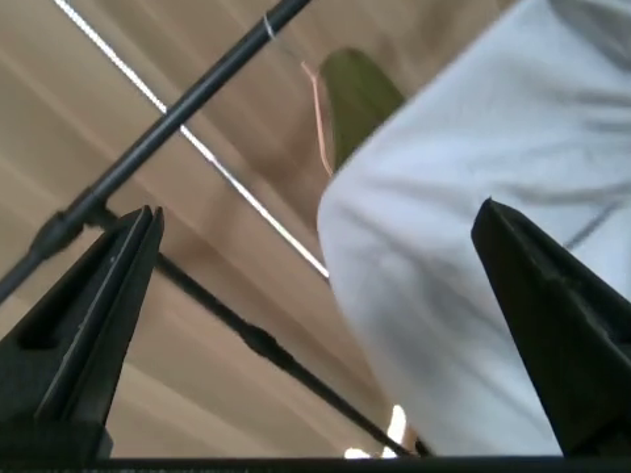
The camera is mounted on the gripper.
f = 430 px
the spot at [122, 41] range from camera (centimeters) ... 53.2
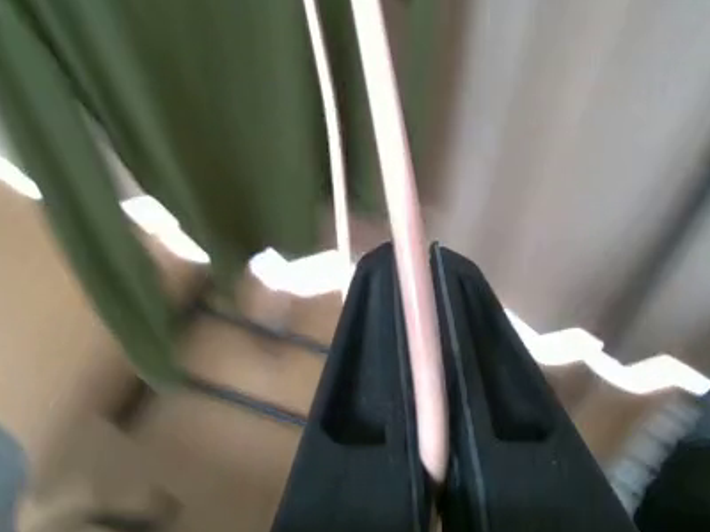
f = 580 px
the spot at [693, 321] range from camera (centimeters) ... 100.5
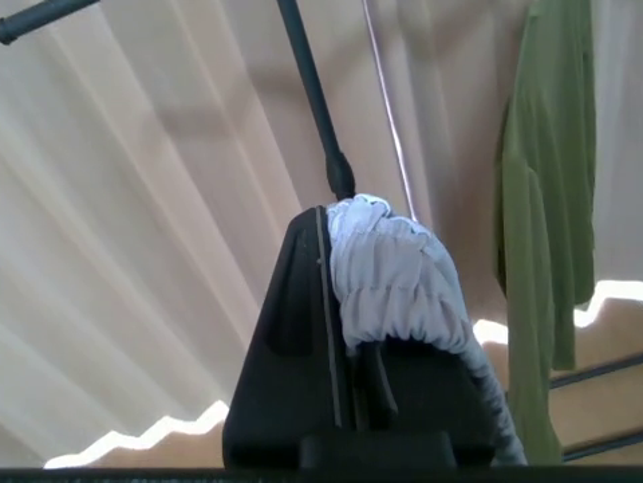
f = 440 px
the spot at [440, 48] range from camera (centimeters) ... 69.0
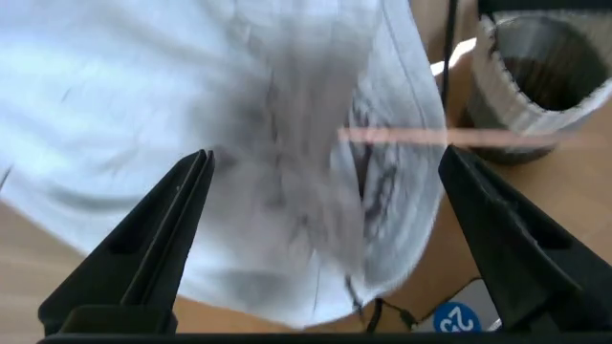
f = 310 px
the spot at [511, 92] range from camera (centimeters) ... 68.9
